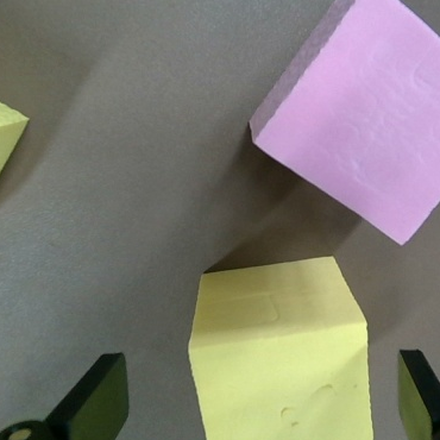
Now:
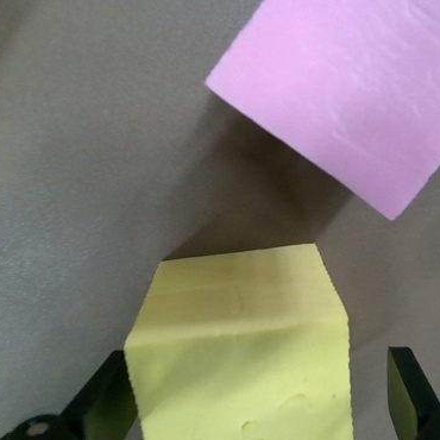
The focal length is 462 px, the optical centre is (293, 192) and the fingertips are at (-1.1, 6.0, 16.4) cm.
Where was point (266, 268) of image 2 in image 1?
[294, 279]
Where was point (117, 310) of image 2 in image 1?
[164, 316]
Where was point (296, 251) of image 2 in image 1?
[318, 264]
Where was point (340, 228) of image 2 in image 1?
[355, 242]
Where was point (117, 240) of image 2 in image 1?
[164, 257]
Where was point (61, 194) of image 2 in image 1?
[117, 219]
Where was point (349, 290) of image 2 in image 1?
[363, 295]
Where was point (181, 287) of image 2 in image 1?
[225, 297]
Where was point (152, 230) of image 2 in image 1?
[195, 247]
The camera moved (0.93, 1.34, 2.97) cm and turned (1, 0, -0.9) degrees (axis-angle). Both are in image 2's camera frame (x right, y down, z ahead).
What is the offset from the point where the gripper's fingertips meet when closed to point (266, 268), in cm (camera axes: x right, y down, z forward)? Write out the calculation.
In image 1: (294, 279)
Lens distortion: small
With the camera's turn undone = (294, 279) rotated by (-1, 0, 0.9) degrees = (293, 287)
Disparity in x = 293 - 266 = 27 px
Pixels from centre = 293 - 293 = 0 px
Depth = (focal length * move right - pixels from centre * move ahead) / disparity = (462 * 0.93 - 0 * 2.97) / 27 = (429.66 - 0) / 27 = 429.66 / 27 = 15.9 cm
Right of the camera = (x - centre x) * depth / focal length = (266 - 293) * 15.9 / 462 = -0.9 cm
Down from the camera = (y - centre y) * depth / focal length = (268 - 192) * 15.9 / 462 = 2.6 cm
From the fingertips = (right, down, depth) - fingertips = (-0.9, 2.6, 15.9) - (-1.1, 6.0, 16.4) = (0.2, -3.4, -0.5) cm
If I closed now, would that point be between the fingertips? no
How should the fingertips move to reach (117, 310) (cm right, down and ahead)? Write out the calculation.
In image 1: (164, 316)
Lens distortion: small
With the camera's turn undone = (164, 316) rotated by (-1, 0, 0.9) degrees = (161, 323)
Disparity in x = 161 - 117 = 44 px
Pixels from centre = 161 - 293 = -132 px
Depth = (focal length * move right - pixels from centre * move ahead) / disparity = (462 * 0.93 - (-132) * 2.97) / 44 = (429.66 - (-392.04)) / 44 = 821.7 / 44 = 18.7 cm
Right of the camera = (x - centre x) * depth / focal length = (117 - 293) * 18.7 / 462 = -7.1 cm
Down from the camera = (y - centre y) * depth / focal length = (310 - 192) * 18.7 / 462 = 4.8 cm
From the fingertips = (right, down, depth) - fingertips = (-7.1, 4.8, 18.7) - (-1.1, 6.0, 16.4) = (-6.0, -1.2, 2.3) cm
If I closed now, would that point be between the fingertips? no
